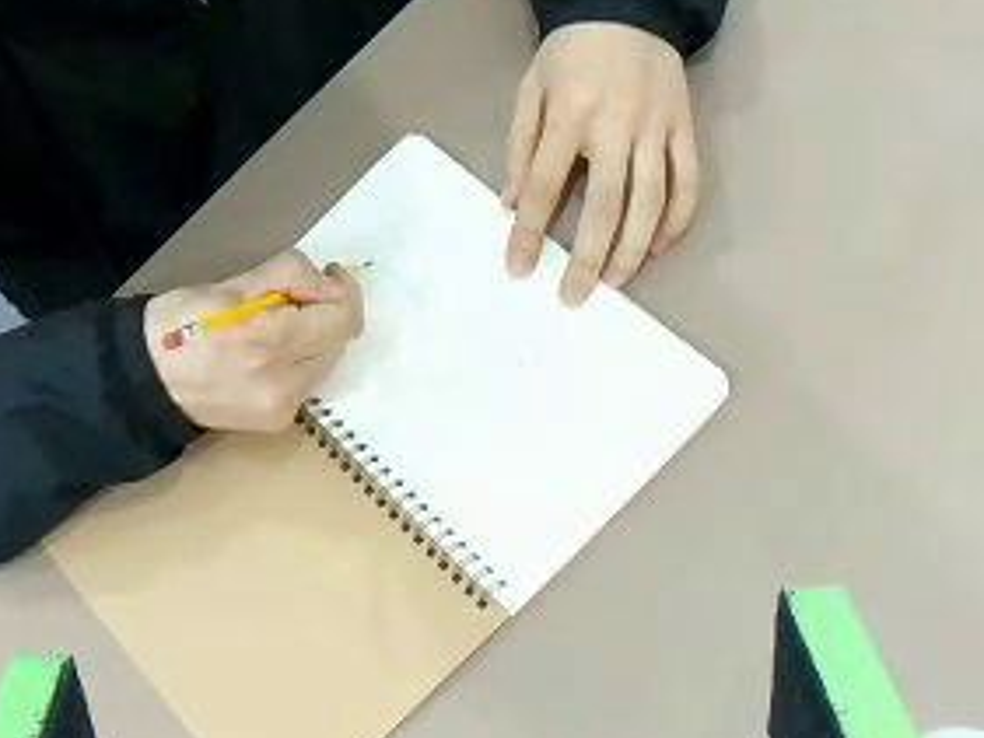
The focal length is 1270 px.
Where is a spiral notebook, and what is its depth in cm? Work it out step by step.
Pixel: (295, 578)
Opposite edges: (154, 681), (558, 278)
Size in pixels = √((558 − 154)² + (681 − 278)²) = 571 px
Actual size ≈ 26.6 cm
Distance from the camera = focal length × actual size / size in pixels = 1270 × 26.6 / 571 = 59.2 cm
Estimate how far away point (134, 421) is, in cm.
56.0
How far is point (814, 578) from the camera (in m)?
0.502
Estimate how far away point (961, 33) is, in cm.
58.8
